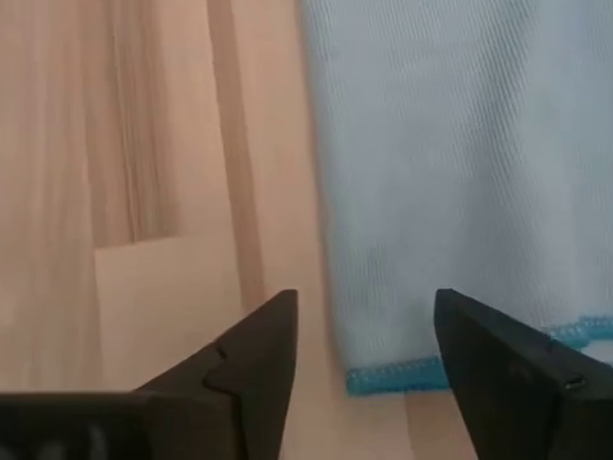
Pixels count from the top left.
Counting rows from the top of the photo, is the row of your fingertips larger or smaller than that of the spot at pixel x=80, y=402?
The row number is smaller for the fingertips.
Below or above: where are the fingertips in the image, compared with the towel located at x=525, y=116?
The fingertips appear below the towel located at x=525, y=116 in the image.
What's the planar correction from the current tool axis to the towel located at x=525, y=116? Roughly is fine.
You'd go 5 cm right and 4 cm up.
